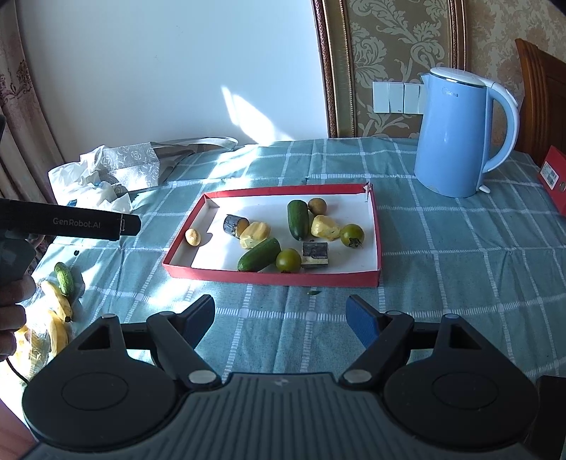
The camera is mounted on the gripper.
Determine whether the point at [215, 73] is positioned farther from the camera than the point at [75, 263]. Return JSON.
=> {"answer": true}
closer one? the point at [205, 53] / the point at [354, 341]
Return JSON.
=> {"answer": "point at [354, 341]"}
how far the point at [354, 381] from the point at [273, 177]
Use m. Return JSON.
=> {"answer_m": 0.53}
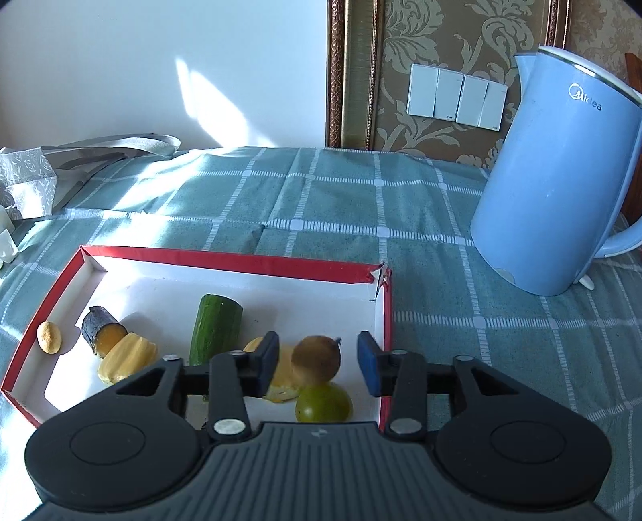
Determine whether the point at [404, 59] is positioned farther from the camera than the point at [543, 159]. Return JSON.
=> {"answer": true}
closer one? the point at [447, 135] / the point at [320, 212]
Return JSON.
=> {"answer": "point at [320, 212]"}
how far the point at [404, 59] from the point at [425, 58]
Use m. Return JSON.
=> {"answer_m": 0.03}
